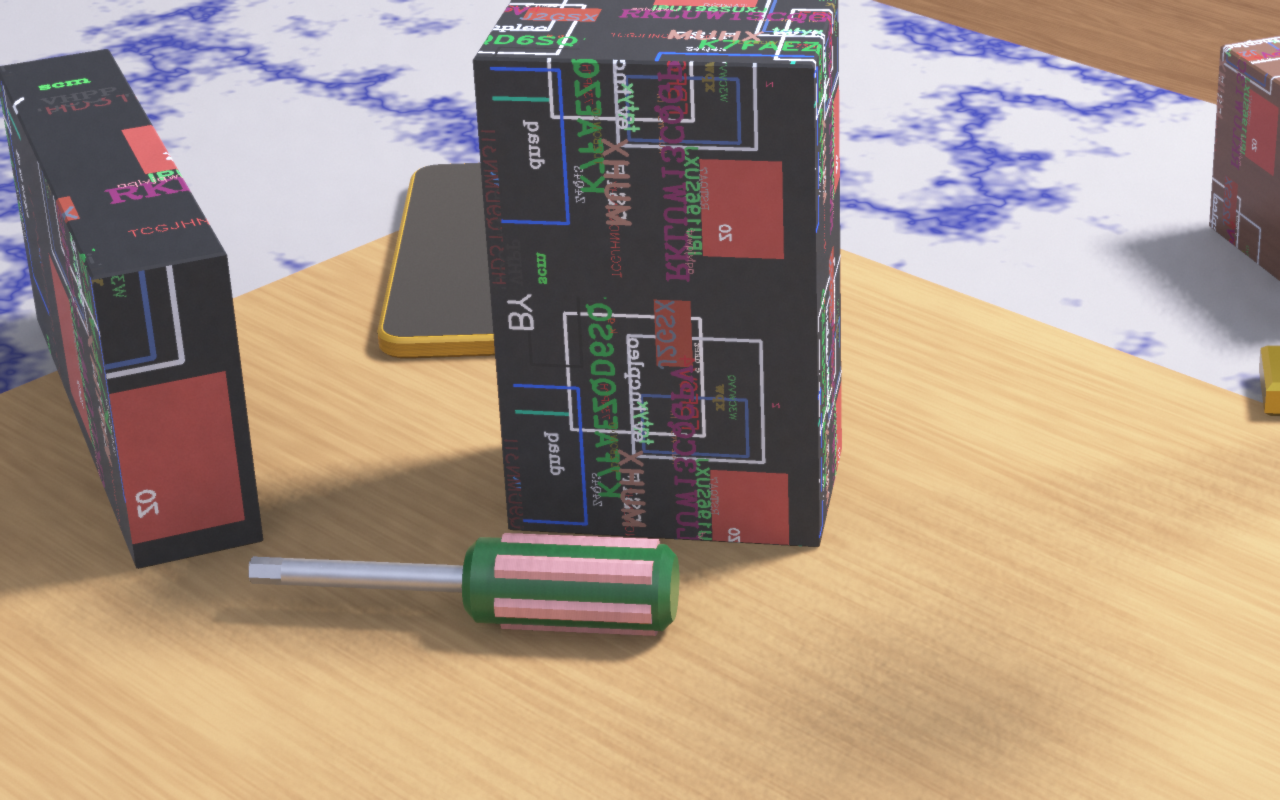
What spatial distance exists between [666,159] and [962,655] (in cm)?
16.0

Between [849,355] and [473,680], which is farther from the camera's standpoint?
[849,355]

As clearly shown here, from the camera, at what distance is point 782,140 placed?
726 millimetres

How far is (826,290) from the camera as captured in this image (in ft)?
2.531

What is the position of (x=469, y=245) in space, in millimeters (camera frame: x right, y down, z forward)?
(-62, -56, 968)

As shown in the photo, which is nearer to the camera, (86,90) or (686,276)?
(686,276)

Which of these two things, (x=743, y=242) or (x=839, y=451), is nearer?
(x=743, y=242)

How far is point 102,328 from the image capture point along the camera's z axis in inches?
29.68

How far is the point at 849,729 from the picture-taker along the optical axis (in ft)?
2.310

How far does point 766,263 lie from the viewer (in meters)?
0.745

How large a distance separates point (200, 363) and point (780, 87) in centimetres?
18.8

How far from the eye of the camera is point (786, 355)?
75.7 cm

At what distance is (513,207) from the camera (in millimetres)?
751

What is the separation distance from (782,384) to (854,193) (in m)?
0.268

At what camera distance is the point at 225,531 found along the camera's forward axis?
0.796 m

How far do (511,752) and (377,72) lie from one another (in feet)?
1.693

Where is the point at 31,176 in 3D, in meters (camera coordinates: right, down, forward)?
(-0.196, -0.072, 0.855)
